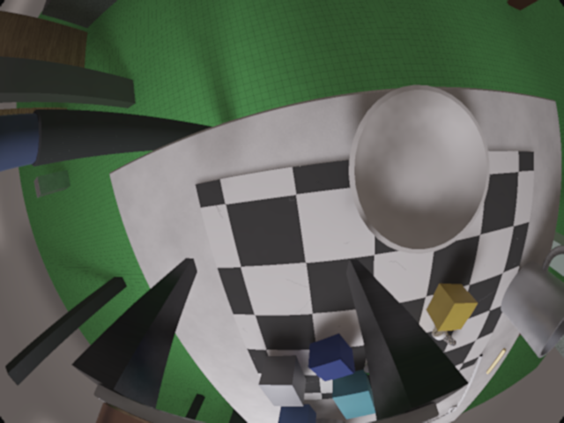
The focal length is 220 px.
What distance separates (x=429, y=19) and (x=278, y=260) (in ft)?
4.985

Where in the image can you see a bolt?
(442, 335)

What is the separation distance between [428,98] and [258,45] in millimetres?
1148

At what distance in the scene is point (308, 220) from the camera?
0.490 ft

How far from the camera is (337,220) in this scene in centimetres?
14.6

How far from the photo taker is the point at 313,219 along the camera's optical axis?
0.488 feet

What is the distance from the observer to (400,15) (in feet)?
2.351

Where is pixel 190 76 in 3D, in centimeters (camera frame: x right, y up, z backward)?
(-51.6, 76.5, -98.4)

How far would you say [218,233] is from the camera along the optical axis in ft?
0.533

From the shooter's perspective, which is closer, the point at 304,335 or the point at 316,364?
the point at 316,364

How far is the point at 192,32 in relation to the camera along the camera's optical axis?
90.0cm

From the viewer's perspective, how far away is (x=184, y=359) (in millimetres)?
1714

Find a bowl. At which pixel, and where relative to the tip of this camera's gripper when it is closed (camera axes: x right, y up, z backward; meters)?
(419,169), offset (0.099, 0.061, -0.001)

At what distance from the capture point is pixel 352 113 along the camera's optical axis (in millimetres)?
127

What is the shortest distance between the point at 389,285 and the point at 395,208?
6.6 cm

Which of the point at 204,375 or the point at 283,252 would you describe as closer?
the point at 283,252

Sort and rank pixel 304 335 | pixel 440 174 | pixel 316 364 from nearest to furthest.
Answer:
pixel 440 174 → pixel 316 364 → pixel 304 335

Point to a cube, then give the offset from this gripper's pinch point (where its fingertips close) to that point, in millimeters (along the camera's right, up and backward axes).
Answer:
(450,307), offset (140, -43, 1)

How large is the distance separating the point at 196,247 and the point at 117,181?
0.347ft

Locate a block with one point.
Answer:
(331, 358)

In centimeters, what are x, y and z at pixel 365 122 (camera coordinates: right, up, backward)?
(4.5, 4.8, -10.5)
